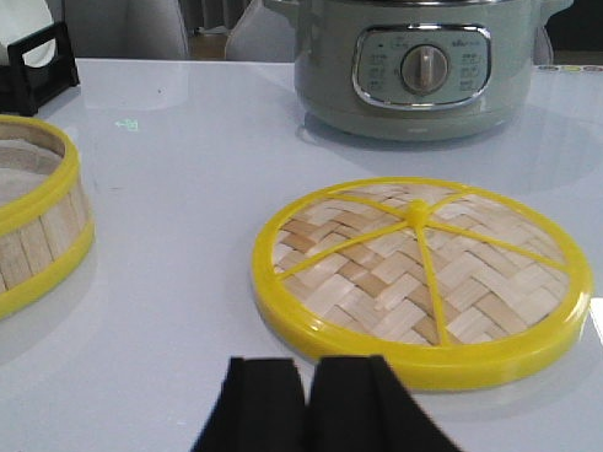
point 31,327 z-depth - 37.8 cm
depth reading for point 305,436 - 9.3 cm
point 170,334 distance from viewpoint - 36.9 cm
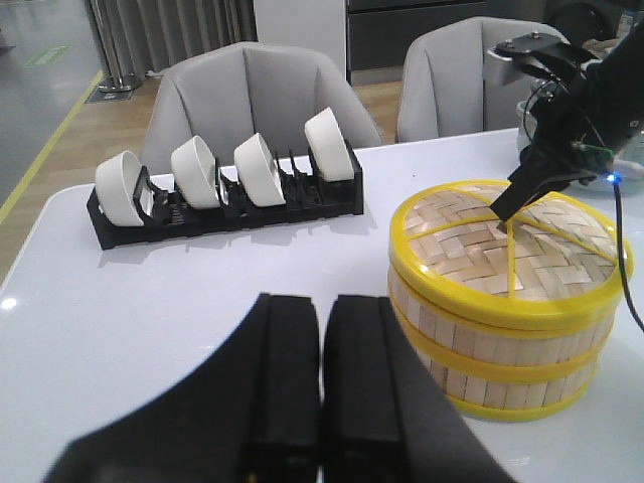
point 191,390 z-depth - 7.4 cm
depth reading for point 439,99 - 112.2 cm
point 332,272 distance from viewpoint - 67.3 cm
